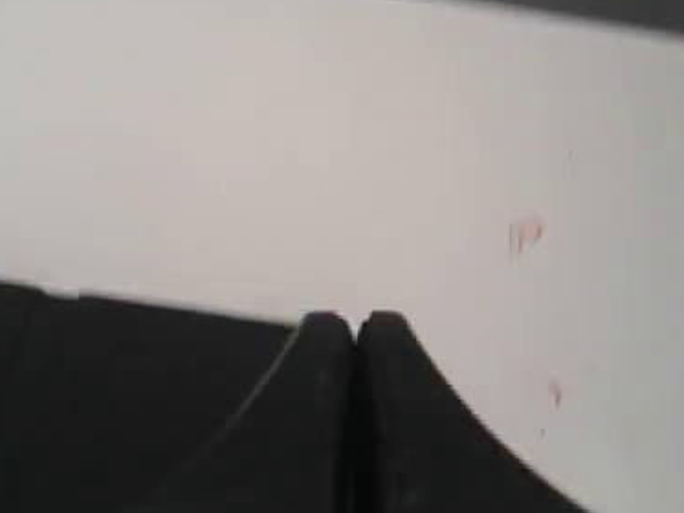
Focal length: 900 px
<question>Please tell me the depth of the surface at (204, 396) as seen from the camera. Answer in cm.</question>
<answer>Around 33.9 cm</answer>
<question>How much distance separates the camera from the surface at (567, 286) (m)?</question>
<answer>Around 0.381 m</answer>
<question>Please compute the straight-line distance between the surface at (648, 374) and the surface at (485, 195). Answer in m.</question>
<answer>Around 0.100 m</answer>
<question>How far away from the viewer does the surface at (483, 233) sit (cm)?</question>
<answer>Around 39.0 cm</answer>
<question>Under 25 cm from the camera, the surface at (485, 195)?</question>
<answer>No</answer>
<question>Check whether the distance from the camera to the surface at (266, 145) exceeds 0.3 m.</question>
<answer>Yes</answer>
